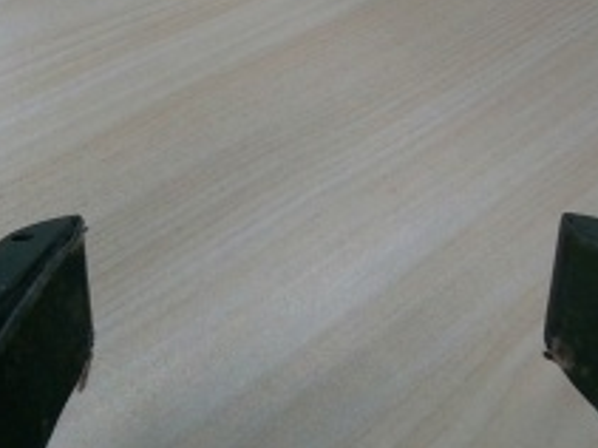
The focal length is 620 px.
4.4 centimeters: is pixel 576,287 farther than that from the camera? yep
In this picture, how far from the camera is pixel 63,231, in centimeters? 8.9 centimeters
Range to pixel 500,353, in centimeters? 14.3 centimeters
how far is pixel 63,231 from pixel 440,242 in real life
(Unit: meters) 0.098 meters
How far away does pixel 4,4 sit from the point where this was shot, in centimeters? 18.8 centimeters
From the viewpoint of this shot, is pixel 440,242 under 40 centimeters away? yep
